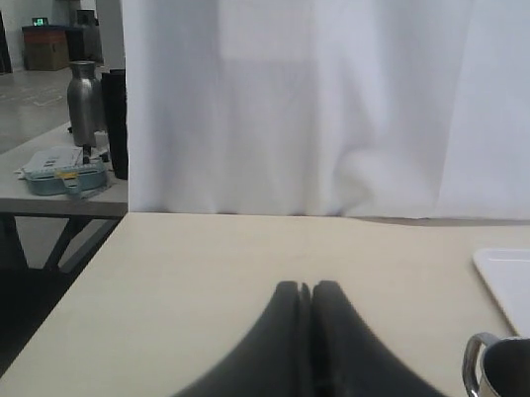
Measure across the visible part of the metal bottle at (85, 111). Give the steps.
Real size ≈ 17.0 cm
Edges: (81, 62), (89, 144)
Apparent size = √((89 - 81)² + (144 - 62)²) = 82 px
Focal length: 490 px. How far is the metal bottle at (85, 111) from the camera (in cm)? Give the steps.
Distance from the camera = focal length × real size / apparent size = 490 × 17.0 / 82 = 101.6 cm
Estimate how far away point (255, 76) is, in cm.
62.2
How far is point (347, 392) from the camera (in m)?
0.069
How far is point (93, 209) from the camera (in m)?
0.777
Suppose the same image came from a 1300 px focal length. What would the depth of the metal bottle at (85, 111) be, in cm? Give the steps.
Distance from the camera = focal length × real size / apparent size = 1300 × 17.0 / 82 = 269.5 cm
